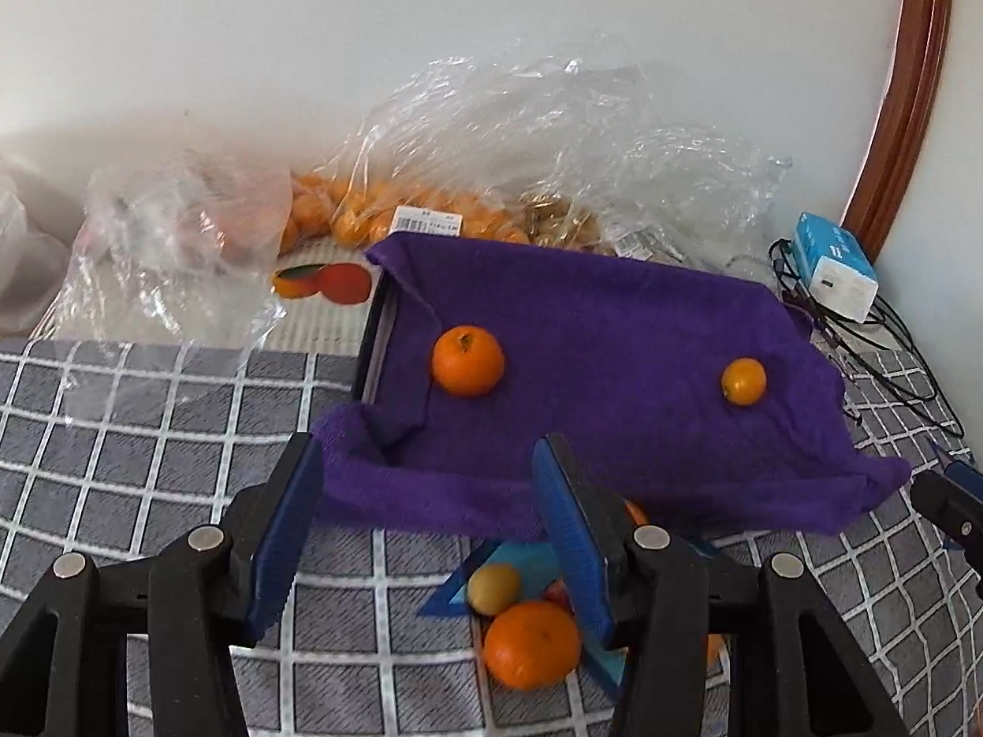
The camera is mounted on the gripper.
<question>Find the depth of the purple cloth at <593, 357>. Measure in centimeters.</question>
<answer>31.8 cm</answer>
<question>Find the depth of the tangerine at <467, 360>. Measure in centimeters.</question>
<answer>26.6 cm</answer>
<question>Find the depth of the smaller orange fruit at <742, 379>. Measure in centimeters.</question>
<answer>27.8 cm</answer>
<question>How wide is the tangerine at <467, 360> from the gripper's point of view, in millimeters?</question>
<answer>43 mm</answer>
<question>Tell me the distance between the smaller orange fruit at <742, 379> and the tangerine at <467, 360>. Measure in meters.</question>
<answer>0.193 m</answer>
